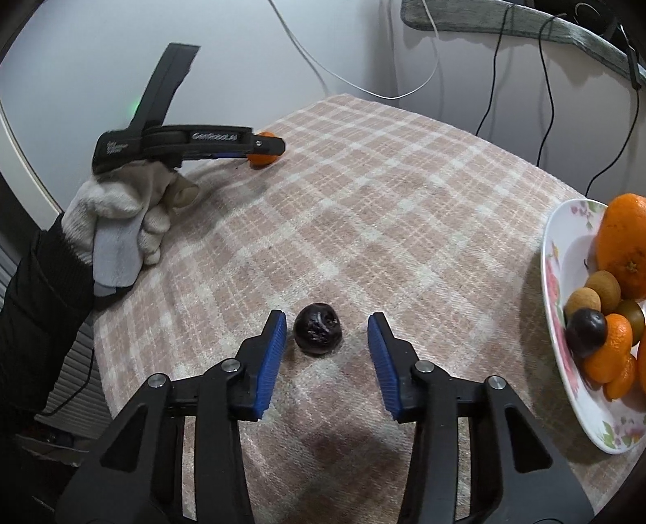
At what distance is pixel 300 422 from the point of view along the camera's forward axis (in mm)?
105

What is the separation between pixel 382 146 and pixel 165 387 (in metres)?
0.257

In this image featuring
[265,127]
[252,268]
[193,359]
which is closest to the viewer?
[193,359]

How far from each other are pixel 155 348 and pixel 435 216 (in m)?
0.222

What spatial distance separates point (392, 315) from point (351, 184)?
0.120m

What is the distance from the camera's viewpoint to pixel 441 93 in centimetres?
36.2

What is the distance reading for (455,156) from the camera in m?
0.201

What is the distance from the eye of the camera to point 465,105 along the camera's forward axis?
1.111ft

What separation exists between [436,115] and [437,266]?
0.430 metres

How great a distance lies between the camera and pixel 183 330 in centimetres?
14.8

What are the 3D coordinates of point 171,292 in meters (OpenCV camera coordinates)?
(-0.117, 0.025, 0.168)

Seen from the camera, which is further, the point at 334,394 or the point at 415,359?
the point at 334,394

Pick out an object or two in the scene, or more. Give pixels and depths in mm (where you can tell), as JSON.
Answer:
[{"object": "dark wrinkled round fruit", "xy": [318, 330], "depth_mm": 118}, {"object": "flowered white plate", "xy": [555, 310]}, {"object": "mandarin", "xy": [263, 157]}]

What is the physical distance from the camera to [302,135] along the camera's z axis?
11.01 inches

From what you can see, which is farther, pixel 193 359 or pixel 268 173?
pixel 268 173

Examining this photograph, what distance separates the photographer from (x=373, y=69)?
376 millimetres

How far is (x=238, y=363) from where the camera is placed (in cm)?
7.7

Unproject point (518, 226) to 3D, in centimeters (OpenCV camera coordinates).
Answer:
(14.7, -2.6, 14.6)
